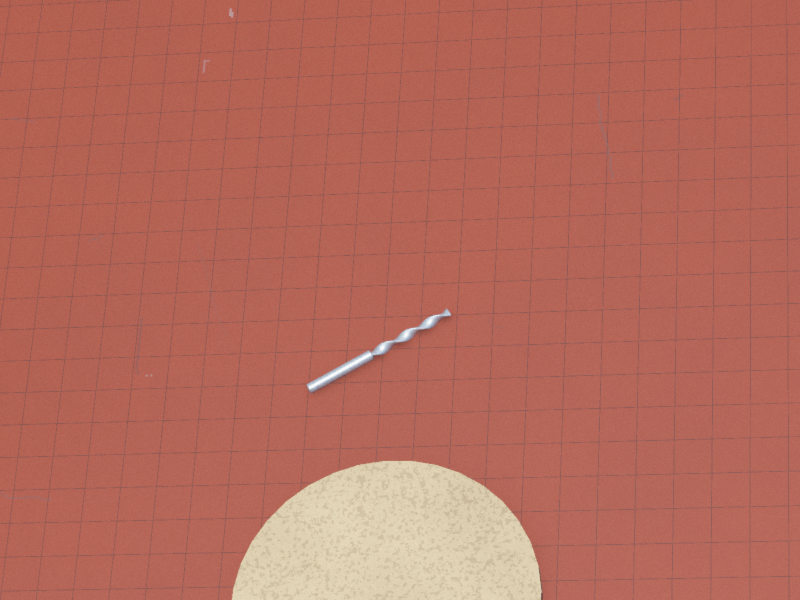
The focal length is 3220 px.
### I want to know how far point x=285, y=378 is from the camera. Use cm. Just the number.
104.9

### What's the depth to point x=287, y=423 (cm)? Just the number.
104.0

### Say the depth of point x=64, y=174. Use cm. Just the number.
110.2

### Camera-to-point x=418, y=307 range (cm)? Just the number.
105.3

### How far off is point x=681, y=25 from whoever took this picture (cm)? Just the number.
108.9

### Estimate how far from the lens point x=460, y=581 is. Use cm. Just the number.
99.8

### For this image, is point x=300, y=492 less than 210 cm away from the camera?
yes

